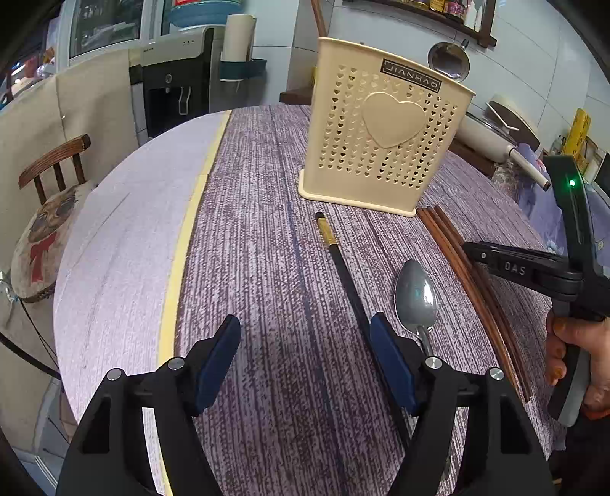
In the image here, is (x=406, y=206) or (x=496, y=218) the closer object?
(x=406, y=206)

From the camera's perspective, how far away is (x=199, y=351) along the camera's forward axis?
76 mm

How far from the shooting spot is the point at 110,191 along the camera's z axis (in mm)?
200

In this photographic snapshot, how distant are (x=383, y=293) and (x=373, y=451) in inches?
4.37

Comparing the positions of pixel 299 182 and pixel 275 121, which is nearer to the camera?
pixel 299 182

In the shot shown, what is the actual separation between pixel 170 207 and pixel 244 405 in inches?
7.21

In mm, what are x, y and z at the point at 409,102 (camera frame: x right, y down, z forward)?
(83, -124, 145)

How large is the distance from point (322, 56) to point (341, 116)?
0.054 meters

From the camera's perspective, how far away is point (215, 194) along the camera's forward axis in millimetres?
215

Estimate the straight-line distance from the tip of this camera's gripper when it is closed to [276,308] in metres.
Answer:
0.024

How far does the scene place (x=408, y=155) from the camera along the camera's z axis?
0.185 meters

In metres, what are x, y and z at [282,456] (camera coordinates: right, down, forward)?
(-0.012, 0.102, 0.087)

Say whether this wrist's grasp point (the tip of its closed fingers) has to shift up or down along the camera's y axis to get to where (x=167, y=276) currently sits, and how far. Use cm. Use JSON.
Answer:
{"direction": "up", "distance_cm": 2.0}

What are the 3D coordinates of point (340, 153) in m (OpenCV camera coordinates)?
(0.031, -0.091, 0.192)

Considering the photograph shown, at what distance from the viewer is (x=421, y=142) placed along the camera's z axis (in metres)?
0.172

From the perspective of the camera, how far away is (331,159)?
0.199 m

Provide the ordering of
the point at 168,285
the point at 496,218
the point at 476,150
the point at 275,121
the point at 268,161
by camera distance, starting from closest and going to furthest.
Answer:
1. the point at 168,285
2. the point at 268,161
3. the point at 496,218
4. the point at 275,121
5. the point at 476,150

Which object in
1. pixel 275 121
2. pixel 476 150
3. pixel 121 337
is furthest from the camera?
pixel 476 150

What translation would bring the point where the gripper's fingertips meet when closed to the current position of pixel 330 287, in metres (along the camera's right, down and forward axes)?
(0.017, -0.013, 0.032)

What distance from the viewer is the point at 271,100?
0.744m

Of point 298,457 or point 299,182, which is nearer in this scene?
point 298,457

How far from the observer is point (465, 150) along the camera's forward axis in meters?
0.576

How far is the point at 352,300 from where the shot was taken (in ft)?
0.518

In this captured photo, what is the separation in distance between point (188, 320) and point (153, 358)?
0.035m

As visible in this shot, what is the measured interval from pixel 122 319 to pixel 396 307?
0.192 meters

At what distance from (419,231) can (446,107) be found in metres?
0.129

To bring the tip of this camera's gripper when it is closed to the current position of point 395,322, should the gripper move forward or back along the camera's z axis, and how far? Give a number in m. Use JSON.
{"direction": "forward", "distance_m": 0.020}
